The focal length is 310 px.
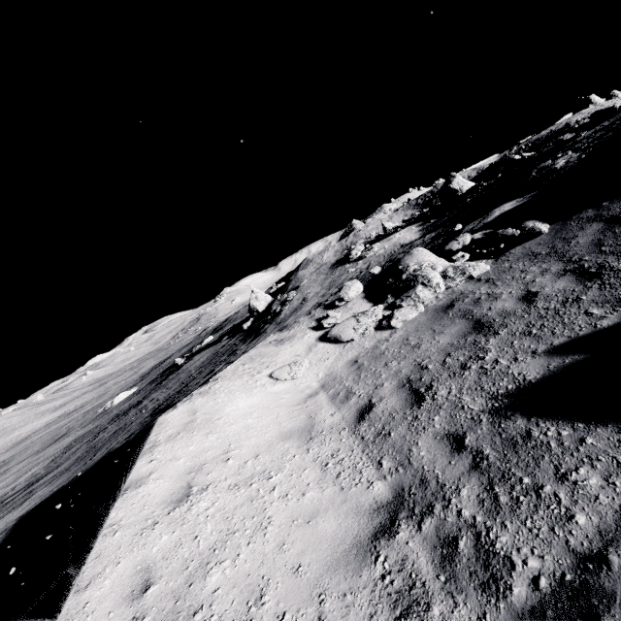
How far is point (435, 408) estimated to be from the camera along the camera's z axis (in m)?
4.96

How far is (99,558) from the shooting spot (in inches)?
157

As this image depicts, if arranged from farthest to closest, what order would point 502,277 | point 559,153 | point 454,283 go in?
point 559,153, point 454,283, point 502,277

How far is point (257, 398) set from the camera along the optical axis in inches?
309

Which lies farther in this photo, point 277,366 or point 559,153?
point 559,153

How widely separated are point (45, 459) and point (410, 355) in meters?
53.4

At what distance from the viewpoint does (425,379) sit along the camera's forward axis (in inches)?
228

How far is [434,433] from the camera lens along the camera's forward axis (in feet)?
14.8

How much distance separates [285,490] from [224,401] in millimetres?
3875

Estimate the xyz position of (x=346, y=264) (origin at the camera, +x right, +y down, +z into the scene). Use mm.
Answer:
(3973, -5033, 33906)

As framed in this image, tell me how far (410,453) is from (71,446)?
50220 mm

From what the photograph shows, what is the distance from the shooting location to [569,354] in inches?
176

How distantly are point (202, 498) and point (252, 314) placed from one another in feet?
127

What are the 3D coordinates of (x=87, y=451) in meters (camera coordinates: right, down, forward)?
(-22.42, 14.22, 31.27)

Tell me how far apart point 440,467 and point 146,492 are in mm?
4578

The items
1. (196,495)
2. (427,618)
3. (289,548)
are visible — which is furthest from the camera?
(196,495)

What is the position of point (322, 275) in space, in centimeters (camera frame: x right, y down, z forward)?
(140, -410, 3591)

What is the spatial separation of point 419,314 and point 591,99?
66.0 metres

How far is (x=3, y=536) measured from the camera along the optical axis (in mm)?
21469

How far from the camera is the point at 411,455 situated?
4371 mm

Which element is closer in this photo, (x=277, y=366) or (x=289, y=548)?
(x=289, y=548)

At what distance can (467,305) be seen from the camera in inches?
300

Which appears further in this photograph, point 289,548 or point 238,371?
point 238,371
